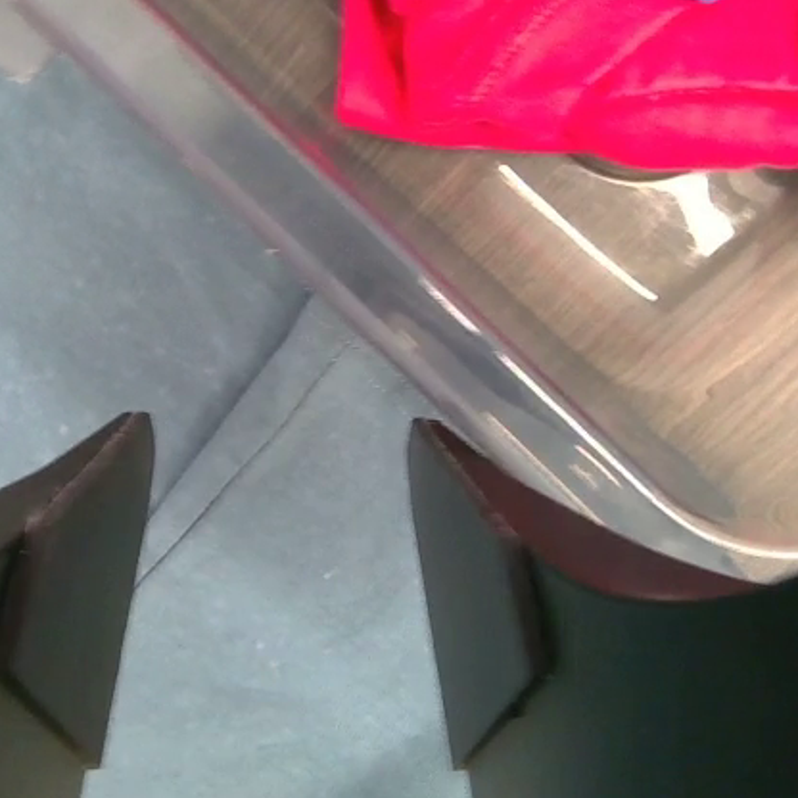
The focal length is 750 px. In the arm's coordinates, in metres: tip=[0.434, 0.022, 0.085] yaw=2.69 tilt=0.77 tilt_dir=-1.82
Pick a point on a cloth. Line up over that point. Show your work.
Cloth: pixel (503, 31)
Where the gripper would land: (326, 382)
Offset right in the image: about 0.042 m
Offset up in the image: about 0.085 m
Image right, in the arm's axes = (cos(yaw), sin(yaw)) = (cos(2.69), sin(2.69)) = (-0.900, 0.436)
Image up, in the arm's axes = (-sin(yaw), cos(yaw)) = (-0.436, -0.900)
Move = offset right * image right + offset up * image up = 0.042 * (-0.900, 0.436) + 0.085 * (-0.436, -0.900) = (-0.075, -0.058) m
Target = tip + move = (0.434, 0.022) + (-0.075, -0.058) = (0.359, -0.036) m
Distance to move = sqrt((-0.075)^2 + (-0.058)^2) = 0.095 m
Already lined up (within 0.02 m)? 0.095 >= 0.02, so no
